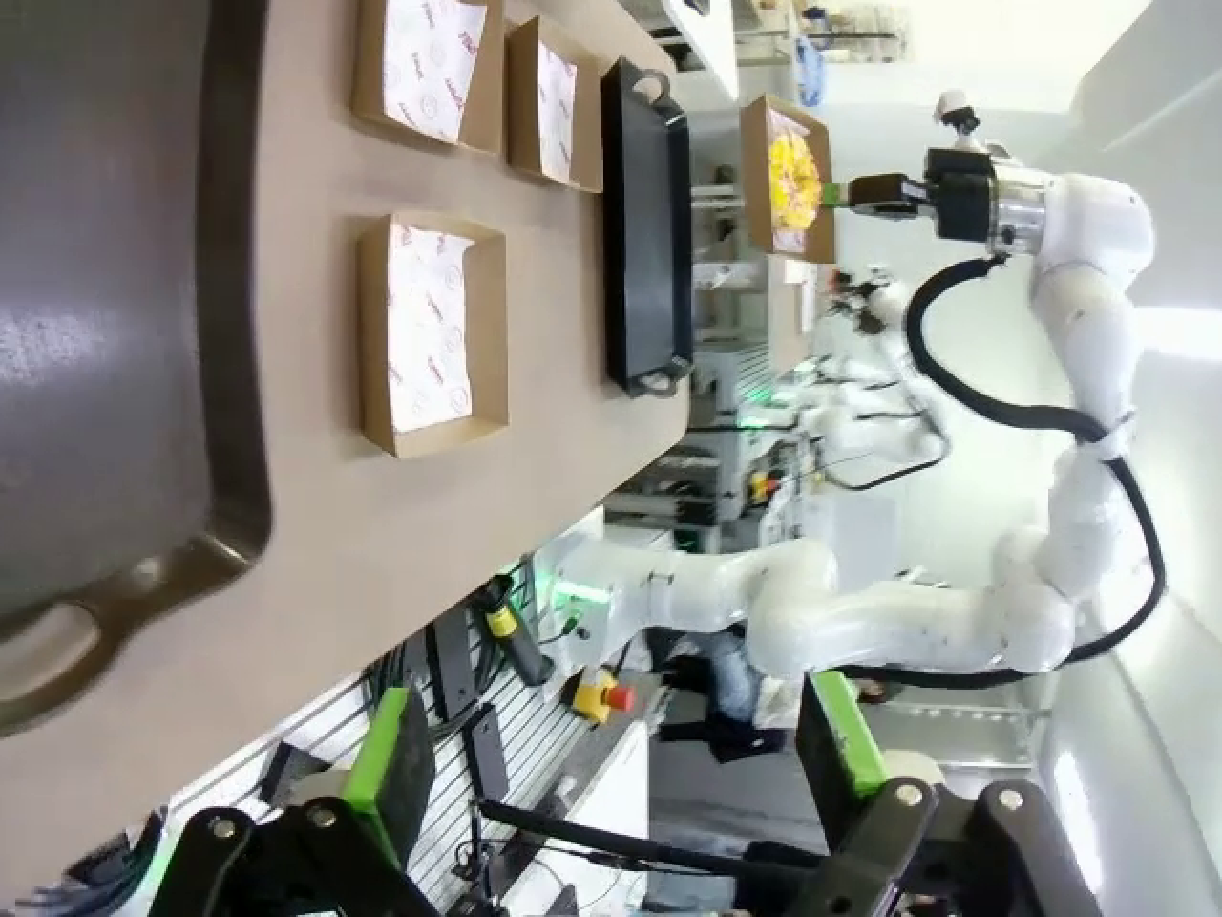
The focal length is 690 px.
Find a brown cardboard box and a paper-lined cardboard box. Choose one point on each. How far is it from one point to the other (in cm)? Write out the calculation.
Brown cardboard box: pixel (485, 256), depth: about 47.3 cm
Paper-lined cardboard box: pixel (472, 377), depth: about 49.3 cm
Difference in the image plane: about 8.5 cm
Depth difference = 49.3 - 47.3 = 2.0 cm
Distance = sqrt(difference in the image plane^2 + depth difference^2) = sqrt(8.5^2 + 2.0^2) = 8.7 cm
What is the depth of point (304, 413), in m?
0.346
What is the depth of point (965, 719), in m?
4.132
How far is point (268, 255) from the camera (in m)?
0.308
